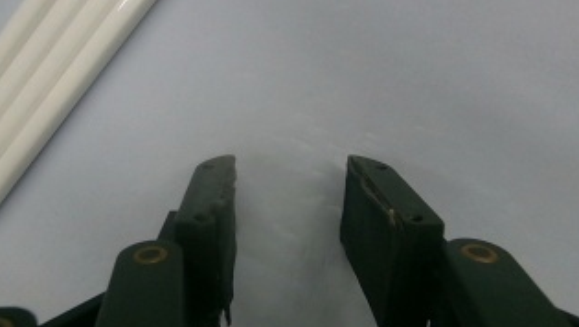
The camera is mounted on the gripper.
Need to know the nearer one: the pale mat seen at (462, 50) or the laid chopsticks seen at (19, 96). the laid chopsticks
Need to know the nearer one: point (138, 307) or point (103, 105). point (138, 307)
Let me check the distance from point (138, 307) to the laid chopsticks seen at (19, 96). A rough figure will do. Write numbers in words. eight centimetres
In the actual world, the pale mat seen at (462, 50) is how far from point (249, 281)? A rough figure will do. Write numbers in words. nine centimetres
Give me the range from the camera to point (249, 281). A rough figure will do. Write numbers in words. eleven centimetres
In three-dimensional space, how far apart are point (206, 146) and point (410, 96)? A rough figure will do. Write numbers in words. six centimetres
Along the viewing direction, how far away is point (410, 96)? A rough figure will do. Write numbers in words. twelve centimetres
